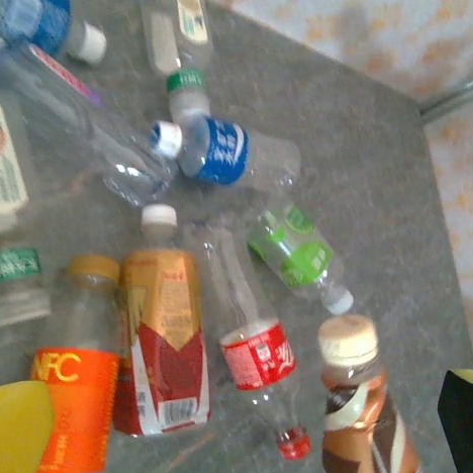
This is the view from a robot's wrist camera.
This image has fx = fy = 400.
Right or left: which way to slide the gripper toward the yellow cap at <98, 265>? left
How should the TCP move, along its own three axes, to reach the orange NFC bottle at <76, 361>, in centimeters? 11.1 left, 11.3 down, 13.2 forward
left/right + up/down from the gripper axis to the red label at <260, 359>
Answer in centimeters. 1.5 right, 17.5 down
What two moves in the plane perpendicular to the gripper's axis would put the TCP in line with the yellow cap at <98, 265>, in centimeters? 11.2 left, 7.6 down
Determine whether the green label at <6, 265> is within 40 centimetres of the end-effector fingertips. Yes.
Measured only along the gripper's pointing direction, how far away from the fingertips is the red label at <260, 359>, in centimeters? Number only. 20.4
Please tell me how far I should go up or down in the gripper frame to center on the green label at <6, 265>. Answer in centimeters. 5.4 down
